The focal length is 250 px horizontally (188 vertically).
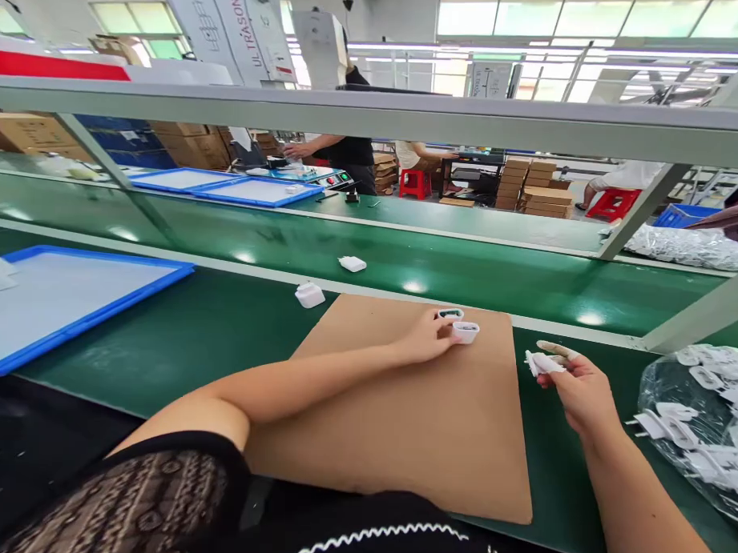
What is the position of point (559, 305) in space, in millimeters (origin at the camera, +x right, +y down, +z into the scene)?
(690, 142, 779)

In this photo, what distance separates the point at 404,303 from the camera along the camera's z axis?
0.562 metres

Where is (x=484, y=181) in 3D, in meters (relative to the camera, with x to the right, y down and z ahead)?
(1.380, -1.529, 2.805)

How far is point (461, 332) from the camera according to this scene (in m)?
0.407

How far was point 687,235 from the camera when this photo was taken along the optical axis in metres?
0.605

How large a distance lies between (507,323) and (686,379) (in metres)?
0.324

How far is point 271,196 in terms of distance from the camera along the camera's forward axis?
1.261 metres

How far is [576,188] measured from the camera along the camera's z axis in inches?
104.33

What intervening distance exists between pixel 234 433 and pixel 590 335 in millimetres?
572

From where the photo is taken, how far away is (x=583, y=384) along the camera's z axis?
24.5 centimetres

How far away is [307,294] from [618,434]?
0.550m

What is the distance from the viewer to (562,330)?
42.3 cm

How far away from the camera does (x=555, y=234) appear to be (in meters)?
0.831

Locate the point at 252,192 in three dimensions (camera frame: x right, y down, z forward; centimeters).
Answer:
(-50.1, -50.4, 131.2)

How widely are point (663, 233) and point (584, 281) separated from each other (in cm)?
35.3

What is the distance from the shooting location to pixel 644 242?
0.618 metres
